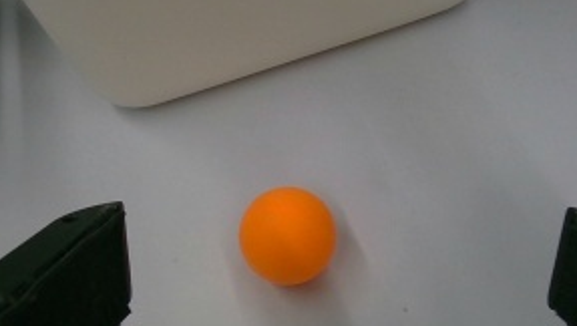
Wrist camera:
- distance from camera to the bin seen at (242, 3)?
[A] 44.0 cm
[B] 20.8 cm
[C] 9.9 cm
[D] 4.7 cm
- [B]
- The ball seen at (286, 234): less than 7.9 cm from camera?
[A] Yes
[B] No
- [B]
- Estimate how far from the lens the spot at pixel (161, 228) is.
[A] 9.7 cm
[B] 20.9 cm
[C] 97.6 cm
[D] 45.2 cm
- [B]
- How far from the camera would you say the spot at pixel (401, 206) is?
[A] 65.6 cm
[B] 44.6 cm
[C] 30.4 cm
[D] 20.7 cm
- [D]
